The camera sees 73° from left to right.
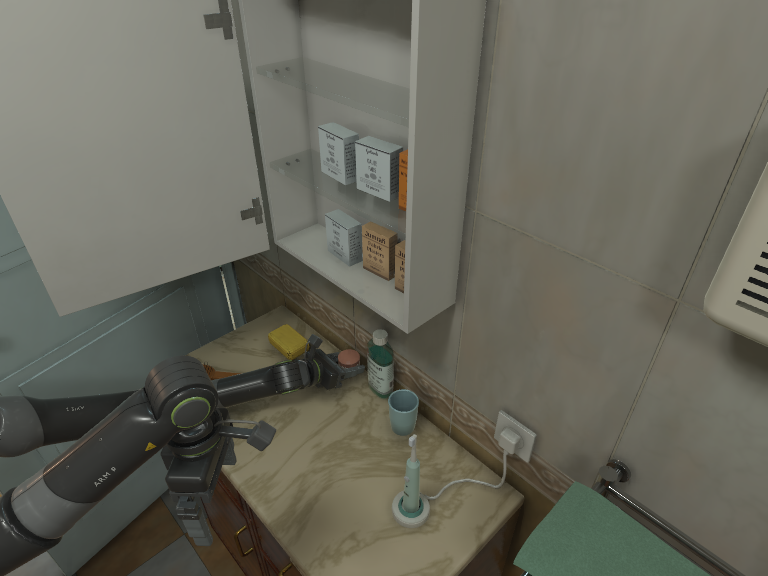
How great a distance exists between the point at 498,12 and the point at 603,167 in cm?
24.8

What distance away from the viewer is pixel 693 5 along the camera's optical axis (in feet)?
1.73

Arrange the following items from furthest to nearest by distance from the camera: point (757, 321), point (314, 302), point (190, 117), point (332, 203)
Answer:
1. point (314, 302)
2. point (332, 203)
3. point (190, 117)
4. point (757, 321)

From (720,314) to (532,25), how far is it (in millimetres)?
412

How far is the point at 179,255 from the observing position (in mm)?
1032

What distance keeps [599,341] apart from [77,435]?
96.0 cm

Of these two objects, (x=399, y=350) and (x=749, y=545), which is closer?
(x=749, y=545)

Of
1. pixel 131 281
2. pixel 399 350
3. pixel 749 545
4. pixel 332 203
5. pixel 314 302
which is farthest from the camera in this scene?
pixel 314 302

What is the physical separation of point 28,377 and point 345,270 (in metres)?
0.97

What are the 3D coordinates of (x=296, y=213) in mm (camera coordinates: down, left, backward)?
(-166, 195, -1159)

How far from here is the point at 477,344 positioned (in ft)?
3.28

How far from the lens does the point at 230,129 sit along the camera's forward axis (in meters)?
0.96

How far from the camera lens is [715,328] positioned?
64.8cm

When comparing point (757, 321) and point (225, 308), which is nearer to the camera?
point (757, 321)

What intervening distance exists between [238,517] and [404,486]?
55.0 cm

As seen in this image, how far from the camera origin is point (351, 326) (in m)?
1.34

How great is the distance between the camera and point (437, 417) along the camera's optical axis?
1219 mm

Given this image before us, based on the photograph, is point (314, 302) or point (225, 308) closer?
point (314, 302)

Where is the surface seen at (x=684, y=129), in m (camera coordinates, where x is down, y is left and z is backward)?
(-0.177, -0.336, -0.580)

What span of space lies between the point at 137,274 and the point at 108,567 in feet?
4.41

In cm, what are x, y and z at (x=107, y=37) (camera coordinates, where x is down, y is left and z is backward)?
(-37.9, 41.9, -78.6)

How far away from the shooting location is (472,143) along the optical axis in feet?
2.65

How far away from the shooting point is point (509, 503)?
107.3 centimetres
